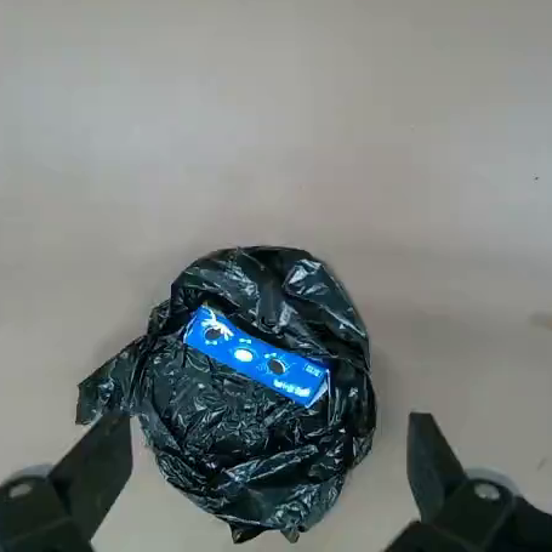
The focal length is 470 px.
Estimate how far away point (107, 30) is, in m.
0.569
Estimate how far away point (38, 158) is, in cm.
59.6
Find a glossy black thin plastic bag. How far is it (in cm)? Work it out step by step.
Pixel: (261, 460)
Opposite edges: (175, 486), (334, 276)
Span in the image = sqrt((334 - 175)^2 + (486 - 276)^2) = 263 px
True span: about 35.8 cm
Distance from the camera = focal length * true span / span in the image = 470 * 35.8 / 263 = 64.0 cm
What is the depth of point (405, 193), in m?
0.598
